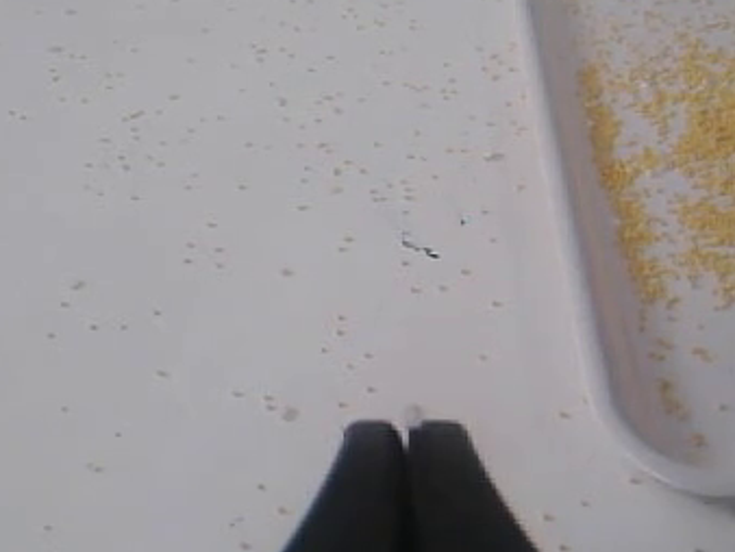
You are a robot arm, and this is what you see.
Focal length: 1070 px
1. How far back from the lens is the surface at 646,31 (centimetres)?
About 37.7 cm
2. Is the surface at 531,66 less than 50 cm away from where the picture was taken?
Yep
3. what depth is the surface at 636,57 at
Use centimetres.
About 36.9 cm
